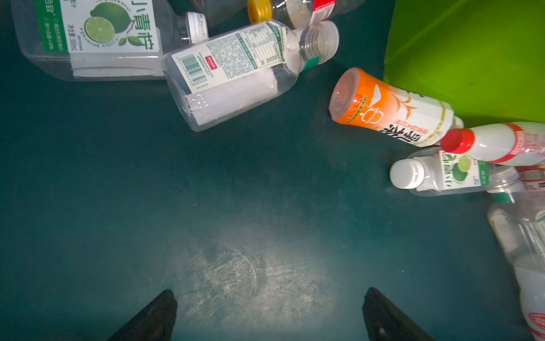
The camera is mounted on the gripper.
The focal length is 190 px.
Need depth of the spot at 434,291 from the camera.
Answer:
31.7 cm
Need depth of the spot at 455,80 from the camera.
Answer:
23.1 cm
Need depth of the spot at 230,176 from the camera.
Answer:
24.0 cm
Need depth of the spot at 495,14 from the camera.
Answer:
17.1 cm
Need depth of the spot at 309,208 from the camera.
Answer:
26.4 cm
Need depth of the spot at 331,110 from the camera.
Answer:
25.2 cm
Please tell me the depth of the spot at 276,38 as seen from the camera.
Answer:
19.1 cm
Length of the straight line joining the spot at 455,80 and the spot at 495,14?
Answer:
6.9 cm
